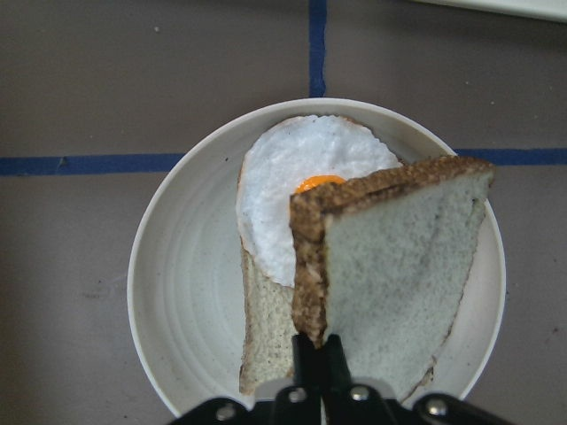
- I'd like the distance from the camera to the fried egg seen at (301, 167). Use cm. Number only.
= 20.3
- please estimate depth for the plate seen at (169, 293)
Use cm. Number only.
= 21.9
